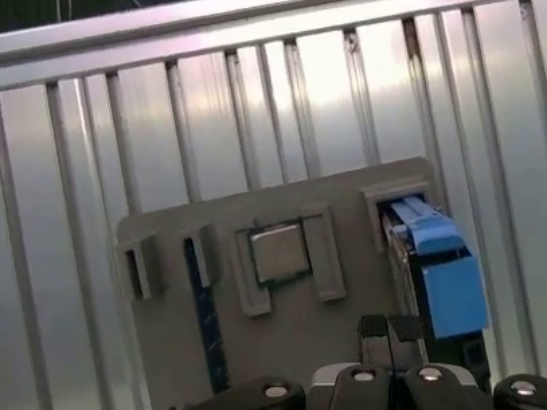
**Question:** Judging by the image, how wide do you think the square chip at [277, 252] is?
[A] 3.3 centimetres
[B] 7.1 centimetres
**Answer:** A

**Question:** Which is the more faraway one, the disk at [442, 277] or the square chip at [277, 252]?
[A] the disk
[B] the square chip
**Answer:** B

